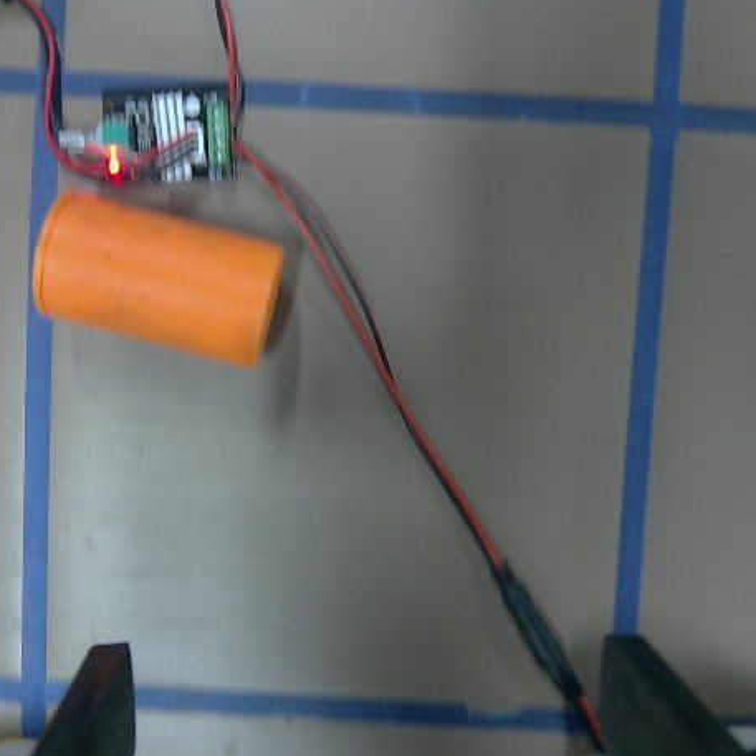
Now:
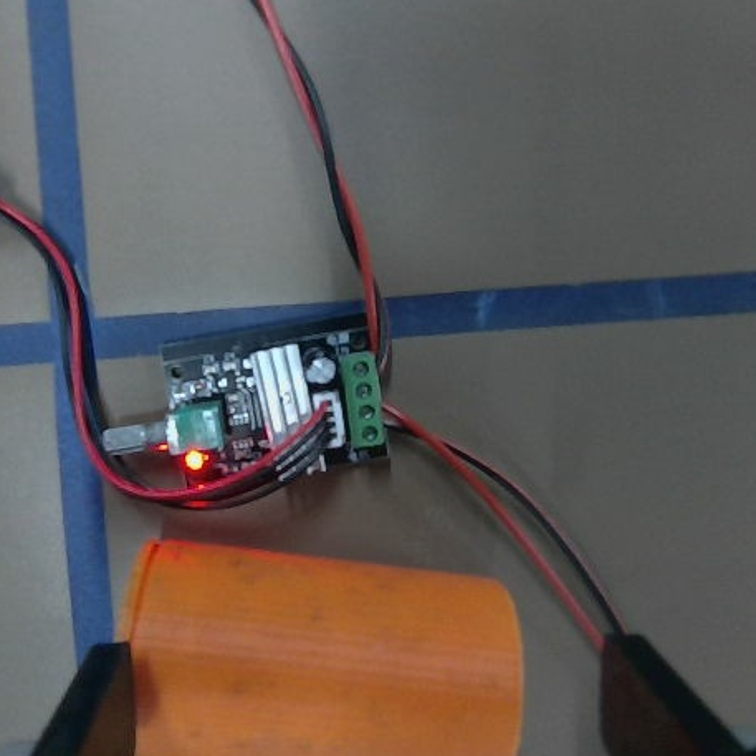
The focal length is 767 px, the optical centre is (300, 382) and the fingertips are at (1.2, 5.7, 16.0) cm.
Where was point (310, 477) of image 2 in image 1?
[186, 188]
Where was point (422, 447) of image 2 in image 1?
[256, 175]
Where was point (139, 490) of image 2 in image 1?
[74, 165]
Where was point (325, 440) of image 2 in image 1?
[190, 153]
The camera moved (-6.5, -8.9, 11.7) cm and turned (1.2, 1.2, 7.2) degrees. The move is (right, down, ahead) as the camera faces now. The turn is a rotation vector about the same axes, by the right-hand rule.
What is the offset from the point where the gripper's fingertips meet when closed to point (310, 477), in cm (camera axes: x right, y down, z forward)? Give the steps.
Match in image 1: (186, 188)
Lens distortion: small
Without the rotation = (186, 188) rotated by (-1.2, -1.2, -7.2) degrees = (148, 221)
Shift in y = 221 − 477 = -256 px
Pixels from centre = 221 − 382 = -161 px
Depth = (focal length × move down − pixels from centre × move ahead) ÷ shift = (767 × (-8.9) − (-161) × 11.7) ÷ (-256) = (-6826.3 − (-1883.7)) ÷ (-256) = -4942.6 ÷ (-256) = 19.3 cm
Right of the camera = (x − centre x) × depth ÷ focal length = (310 − 300) × 19.3 ÷ 767 = 0.3 cm
Down from the camera = (y − centre y) × depth ÷ focal length = (477 − 382) × 19.3 ÷ 767 = 2.4 cm
Offset = (right, down, depth) − fingertips = (0.3, 2.4, 19.3) − (1.2, 5.7, 16.0) = (-0.9, -3.3, 3.3) cm
Would the fingertips close on that exact spot? no
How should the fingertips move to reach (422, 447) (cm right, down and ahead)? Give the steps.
Match in image 1: (256, 175)
Lens distortion: small
Without the rotation = (256, 175) rotated by (-1.2, -1.2, -7.2) degrees = (216, 200)
Shift in y = 200 − 447 = -247 px
Pixels from centre = 200 − 382 = -182 px
Depth = (focal length × move down − pixels from centre × move ahead) ÷ shift = (767 × (-8.9) − (-182) × 11.7) ÷ (-247) = (-6826.3 − (-2129.4)) ÷ (-247) = -4696.9 ÷ (-247) = 19.0 cm
Right of the camera = (x − centre x) × depth ÷ focal length = (422 − 300) × 19.0 ÷ 767 = 3.0 cm
Down from the camera = (y − centre y) × depth ÷ focal length = (447 − 382) × 19.0 ÷ 767 = 1.6 cm
Offset = (right, down, depth) − fingertips = (3.0, 1.6, 19.0) − (1.2, 5.7, 16.0) = (1.8, -4.1, 3.0) cm
Would the fingertips close on that exact spot? no
